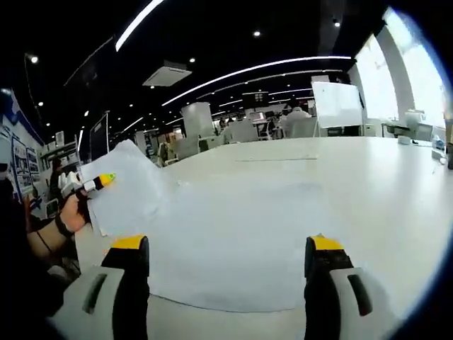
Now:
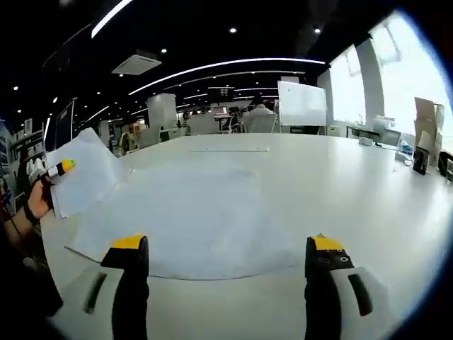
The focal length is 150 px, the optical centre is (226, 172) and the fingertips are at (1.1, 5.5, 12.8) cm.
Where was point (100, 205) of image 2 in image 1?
[146, 221]
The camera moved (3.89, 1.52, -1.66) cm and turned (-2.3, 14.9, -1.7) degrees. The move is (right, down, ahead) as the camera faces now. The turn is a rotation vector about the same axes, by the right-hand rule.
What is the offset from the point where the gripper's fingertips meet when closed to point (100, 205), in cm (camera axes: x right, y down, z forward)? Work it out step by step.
In image 1: (146, 221)
Lens distortion: too large to triangulate
Depth ≈ 20.8 cm
Right of the camera ≈ -24.5 cm
Down from the camera ≈ 6.4 cm
From the fingertips = (right, down, depth) - fingertips = (-24.5, 6.4, 20.8) - (1.1, 5.5, 12.8) = (-25.6, 0.9, 8.0) cm
Between the fingers? no
